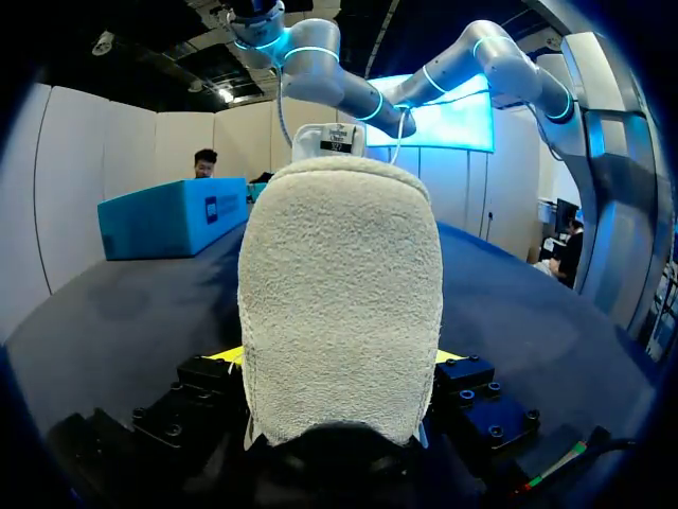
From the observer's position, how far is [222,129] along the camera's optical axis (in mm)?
2141

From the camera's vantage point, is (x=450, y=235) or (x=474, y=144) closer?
(x=450, y=235)

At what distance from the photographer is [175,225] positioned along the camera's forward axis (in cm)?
32.3

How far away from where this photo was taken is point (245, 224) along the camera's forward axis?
0.61m

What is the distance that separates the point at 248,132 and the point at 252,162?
0.39m

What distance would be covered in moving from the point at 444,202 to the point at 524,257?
4.549 feet

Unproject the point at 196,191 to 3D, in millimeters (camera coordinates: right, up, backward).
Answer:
(-264, 129, -347)

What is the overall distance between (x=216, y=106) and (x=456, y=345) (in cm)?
567.1

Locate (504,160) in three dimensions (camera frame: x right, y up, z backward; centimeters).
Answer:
(187.0, 110.6, -179.6)

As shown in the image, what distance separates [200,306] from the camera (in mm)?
205

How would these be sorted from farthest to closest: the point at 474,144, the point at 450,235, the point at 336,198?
1. the point at 474,144
2. the point at 450,235
3. the point at 336,198

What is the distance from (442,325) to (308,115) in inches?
94.48

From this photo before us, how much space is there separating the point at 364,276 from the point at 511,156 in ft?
9.35

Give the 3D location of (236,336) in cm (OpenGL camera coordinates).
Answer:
(-8.5, -6.5, -16.9)

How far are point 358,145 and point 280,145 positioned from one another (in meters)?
2.37

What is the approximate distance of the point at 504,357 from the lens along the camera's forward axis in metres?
0.13

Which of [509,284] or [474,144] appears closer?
[509,284]

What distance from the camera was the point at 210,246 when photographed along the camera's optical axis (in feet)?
1.34

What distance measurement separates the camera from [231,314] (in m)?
0.20

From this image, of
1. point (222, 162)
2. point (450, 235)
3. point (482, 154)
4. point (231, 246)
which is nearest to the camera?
point (231, 246)

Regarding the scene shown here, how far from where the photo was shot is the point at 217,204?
1.477 feet

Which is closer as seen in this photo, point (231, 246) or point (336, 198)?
point (336, 198)

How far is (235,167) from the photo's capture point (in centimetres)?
226.8
